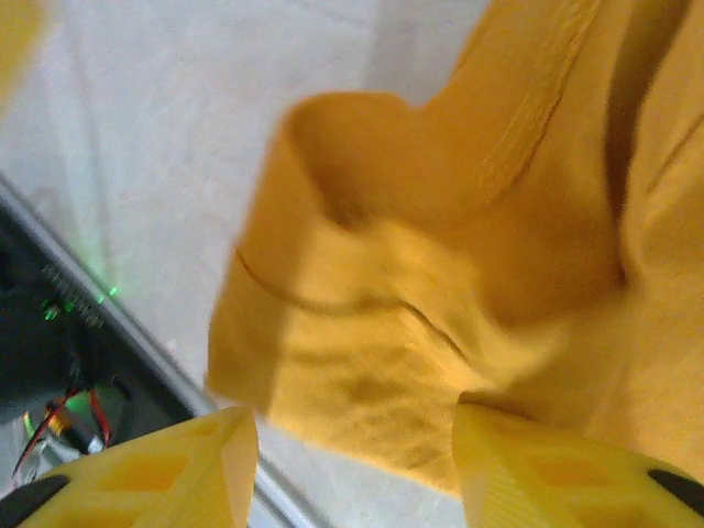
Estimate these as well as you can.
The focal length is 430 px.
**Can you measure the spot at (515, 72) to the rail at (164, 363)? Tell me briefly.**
approx 20.3 cm

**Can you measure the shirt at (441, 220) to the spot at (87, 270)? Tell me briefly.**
approx 19.9 cm

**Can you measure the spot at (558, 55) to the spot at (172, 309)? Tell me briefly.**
approx 18.6 cm

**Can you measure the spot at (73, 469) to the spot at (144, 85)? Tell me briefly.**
approx 15.9 cm

